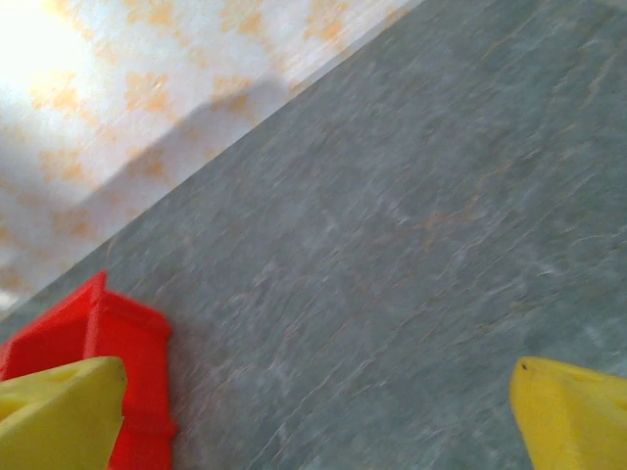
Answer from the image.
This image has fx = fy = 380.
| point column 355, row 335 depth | 26.0 centimetres |
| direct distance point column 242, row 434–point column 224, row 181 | 27.2 centimetres |
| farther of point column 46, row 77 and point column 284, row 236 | point column 46, row 77 |
